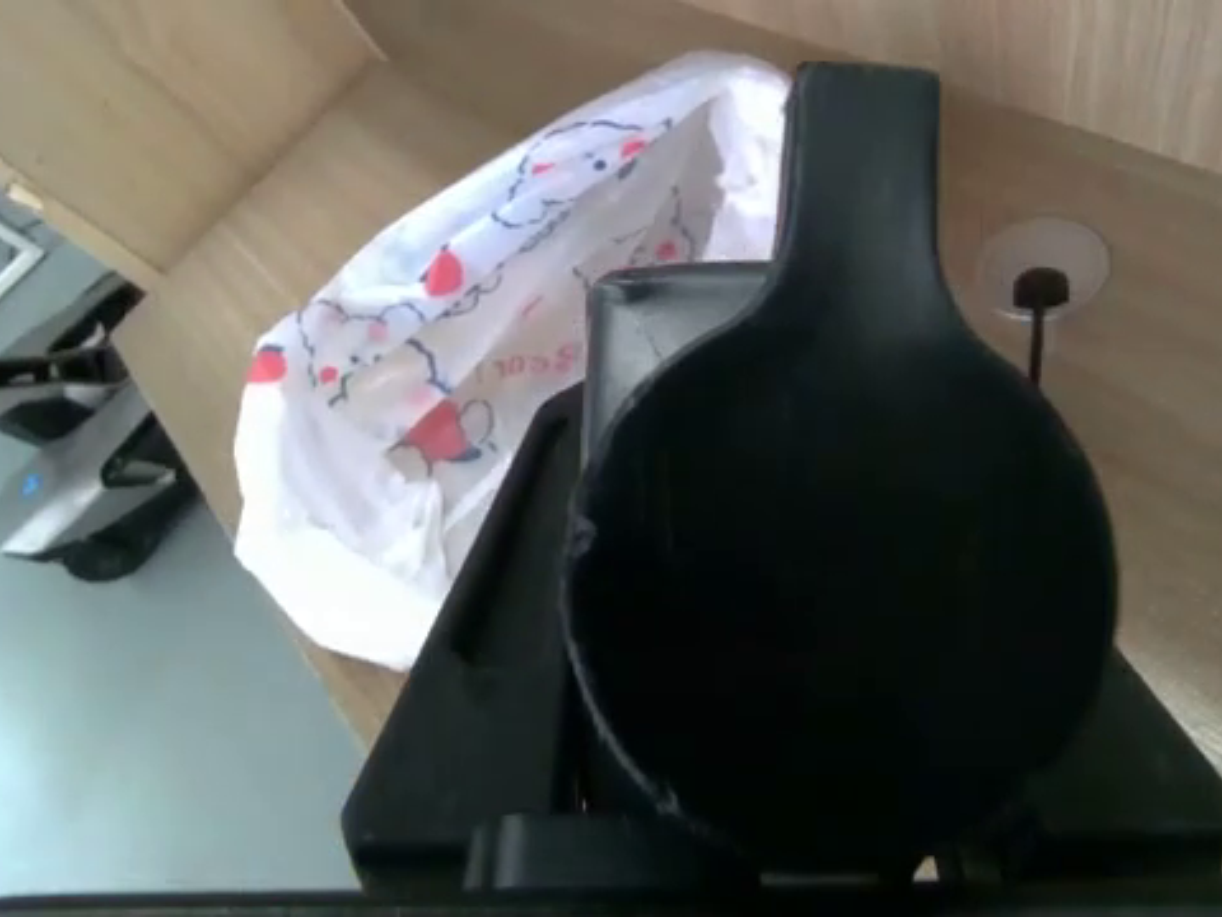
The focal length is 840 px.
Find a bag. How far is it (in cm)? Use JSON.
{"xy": [408, 370], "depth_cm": 45.9}
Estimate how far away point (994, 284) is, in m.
0.402
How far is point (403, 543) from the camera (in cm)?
44.0
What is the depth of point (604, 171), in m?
0.409
